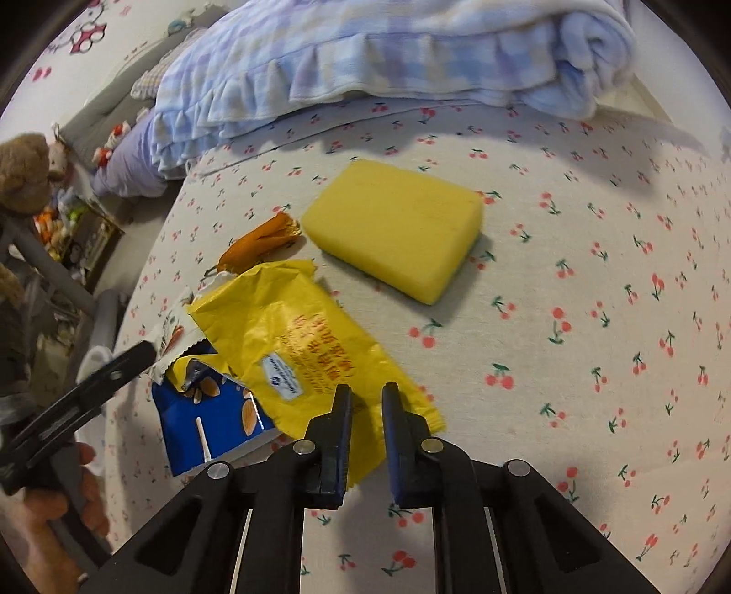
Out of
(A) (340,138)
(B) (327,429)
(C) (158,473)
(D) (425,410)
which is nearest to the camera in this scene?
(B) (327,429)

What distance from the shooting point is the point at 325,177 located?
20.0cm

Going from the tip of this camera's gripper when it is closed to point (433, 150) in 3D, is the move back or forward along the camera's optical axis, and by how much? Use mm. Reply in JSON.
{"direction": "forward", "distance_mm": 51}

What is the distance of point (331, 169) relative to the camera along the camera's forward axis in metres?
0.202

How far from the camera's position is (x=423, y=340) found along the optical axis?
5.44 inches

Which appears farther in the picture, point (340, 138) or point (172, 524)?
point (340, 138)

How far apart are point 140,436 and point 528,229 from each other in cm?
33.7

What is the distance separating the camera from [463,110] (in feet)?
0.589

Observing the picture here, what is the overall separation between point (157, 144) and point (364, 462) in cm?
53.3

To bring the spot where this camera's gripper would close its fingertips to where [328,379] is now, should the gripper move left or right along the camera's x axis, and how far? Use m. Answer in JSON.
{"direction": "left", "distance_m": 0.018}

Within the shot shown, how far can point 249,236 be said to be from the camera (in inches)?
6.61

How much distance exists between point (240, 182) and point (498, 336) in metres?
0.268

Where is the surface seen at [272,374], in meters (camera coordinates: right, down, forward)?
(-0.044, 0.024, 0.121)

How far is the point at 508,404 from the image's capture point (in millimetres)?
115

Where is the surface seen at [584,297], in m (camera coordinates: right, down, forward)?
(0.115, -0.013, 0.117)

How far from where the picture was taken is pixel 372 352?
123mm

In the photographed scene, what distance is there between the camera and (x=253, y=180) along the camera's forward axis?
231 millimetres

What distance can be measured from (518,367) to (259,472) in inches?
4.58

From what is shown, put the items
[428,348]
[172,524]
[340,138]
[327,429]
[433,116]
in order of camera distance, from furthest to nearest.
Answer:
1. [340,138]
2. [433,116]
3. [428,348]
4. [327,429]
5. [172,524]

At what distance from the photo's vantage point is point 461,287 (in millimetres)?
141

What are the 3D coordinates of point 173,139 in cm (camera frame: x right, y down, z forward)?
(-29.9, -28.1, 28.7)

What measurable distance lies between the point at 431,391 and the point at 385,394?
0.109ft

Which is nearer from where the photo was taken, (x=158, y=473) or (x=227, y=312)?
(x=227, y=312)

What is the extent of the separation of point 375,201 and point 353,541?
0.578ft

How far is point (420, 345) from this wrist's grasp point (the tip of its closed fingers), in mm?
36

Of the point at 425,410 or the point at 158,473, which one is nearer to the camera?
the point at 425,410

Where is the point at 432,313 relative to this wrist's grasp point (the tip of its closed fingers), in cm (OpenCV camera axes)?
(3.2, -4.1, 1.2)
